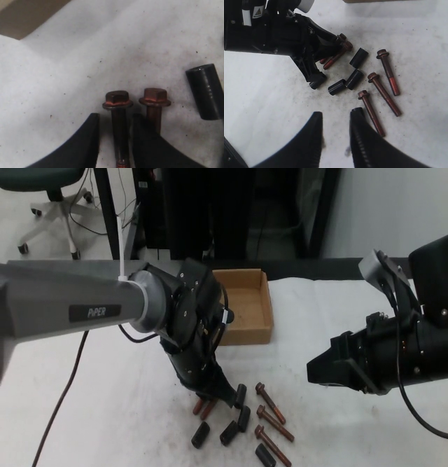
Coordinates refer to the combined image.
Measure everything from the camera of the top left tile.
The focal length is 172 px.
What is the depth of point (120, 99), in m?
0.108
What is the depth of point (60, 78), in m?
0.121
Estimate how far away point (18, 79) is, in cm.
12.1
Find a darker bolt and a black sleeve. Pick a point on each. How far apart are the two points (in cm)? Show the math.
Darker bolt: pixel (118, 122), depth ≈ 11.1 cm
Black sleeve: pixel (206, 91), depth ≈ 10.7 cm
Difference in the image plane ≈ 5.7 cm
Depth difference = 11.1 − 10.7 = 0.4 cm
Total distance = √(difference in the image plane² + depth difference²) = √(5.7² + 0.4²) = 5.7 cm
